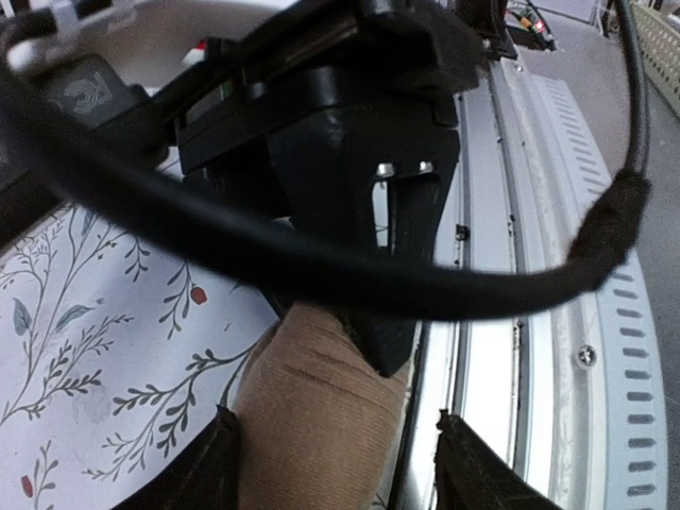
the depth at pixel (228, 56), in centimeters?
roughly 8.2 cm
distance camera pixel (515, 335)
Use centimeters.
roughly 14.4 cm
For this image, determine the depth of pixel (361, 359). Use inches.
roughly 3.8 in
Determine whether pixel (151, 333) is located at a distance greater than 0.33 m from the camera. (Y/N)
N
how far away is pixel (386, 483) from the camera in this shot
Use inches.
roughly 4.4 in
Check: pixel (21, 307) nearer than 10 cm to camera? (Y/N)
N
